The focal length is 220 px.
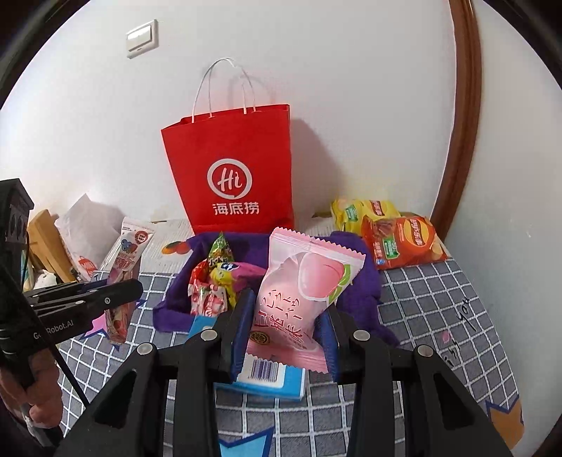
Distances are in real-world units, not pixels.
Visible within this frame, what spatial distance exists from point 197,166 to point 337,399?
1.412ft

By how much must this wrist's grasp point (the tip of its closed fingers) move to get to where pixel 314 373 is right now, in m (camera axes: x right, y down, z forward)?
(0.039, 0.149, 0.127)

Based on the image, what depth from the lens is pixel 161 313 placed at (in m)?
0.296

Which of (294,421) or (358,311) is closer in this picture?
(294,421)

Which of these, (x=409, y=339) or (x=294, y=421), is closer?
(x=294, y=421)

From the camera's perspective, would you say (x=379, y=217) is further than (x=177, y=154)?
Yes

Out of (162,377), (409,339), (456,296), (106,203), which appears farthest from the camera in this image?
(106,203)

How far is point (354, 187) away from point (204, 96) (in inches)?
16.76

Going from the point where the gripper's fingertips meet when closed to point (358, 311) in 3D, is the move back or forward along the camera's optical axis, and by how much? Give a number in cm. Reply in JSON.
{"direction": "forward", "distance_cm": 18.0}

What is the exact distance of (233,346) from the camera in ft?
0.235

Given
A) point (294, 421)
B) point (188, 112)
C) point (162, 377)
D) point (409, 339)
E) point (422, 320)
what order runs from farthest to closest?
point (188, 112) → point (422, 320) → point (409, 339) → point (294, 421) → point (162, 377)

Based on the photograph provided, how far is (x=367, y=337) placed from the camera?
0.241ft

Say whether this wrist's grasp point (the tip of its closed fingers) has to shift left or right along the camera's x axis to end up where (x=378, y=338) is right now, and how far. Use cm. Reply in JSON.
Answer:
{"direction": "right", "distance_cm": 3.5}

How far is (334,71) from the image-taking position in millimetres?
348

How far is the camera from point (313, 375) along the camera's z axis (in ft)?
0.836

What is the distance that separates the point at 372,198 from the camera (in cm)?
55.1

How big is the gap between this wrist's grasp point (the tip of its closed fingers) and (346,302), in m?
0.243

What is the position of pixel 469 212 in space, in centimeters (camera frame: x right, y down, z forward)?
(52.1, -7.5, 44.3)

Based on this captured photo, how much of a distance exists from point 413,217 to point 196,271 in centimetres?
44.2

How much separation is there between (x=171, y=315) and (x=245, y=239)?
8.31 inches

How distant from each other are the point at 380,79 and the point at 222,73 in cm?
34.3

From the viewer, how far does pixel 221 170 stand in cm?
36.1

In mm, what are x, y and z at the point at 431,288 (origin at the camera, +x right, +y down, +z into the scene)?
(287, 96, 347)

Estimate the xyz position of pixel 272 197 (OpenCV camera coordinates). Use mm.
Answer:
(-24, -79, 401)

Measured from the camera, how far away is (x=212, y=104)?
1.262 ft

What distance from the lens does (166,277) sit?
0.392 meters

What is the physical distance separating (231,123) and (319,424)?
0.454 m
